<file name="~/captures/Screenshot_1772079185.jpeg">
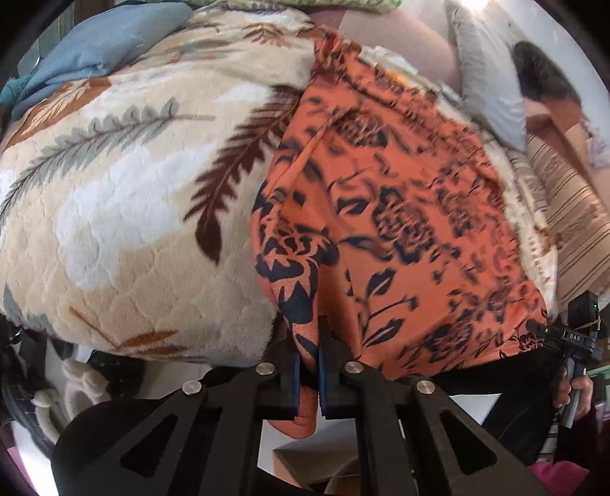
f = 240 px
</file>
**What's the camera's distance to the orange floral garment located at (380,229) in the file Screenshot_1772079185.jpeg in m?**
around 0.171 m

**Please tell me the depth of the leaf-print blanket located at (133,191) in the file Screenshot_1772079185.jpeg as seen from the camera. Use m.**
around 0.121 m

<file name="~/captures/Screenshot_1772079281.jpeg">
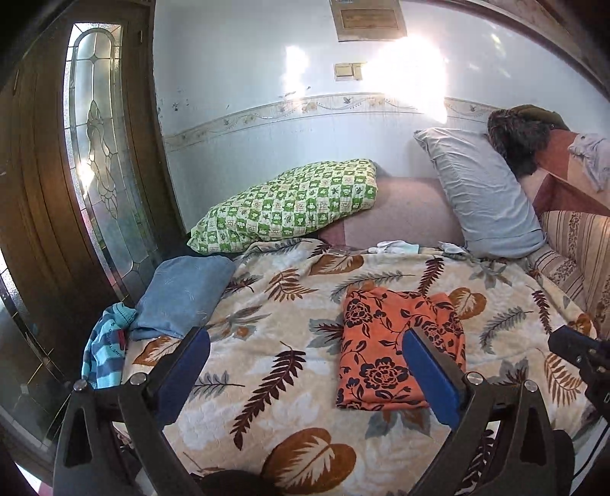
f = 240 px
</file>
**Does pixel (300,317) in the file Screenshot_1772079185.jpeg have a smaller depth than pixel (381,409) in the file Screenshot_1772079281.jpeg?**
yes

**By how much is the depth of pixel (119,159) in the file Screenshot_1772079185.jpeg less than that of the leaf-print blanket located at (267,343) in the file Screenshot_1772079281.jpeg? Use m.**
0.348 m

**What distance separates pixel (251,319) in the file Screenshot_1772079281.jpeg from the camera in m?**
around 0.546 m

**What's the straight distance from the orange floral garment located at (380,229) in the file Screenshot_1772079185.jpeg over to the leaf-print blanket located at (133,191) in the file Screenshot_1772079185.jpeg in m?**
around 0.181 m

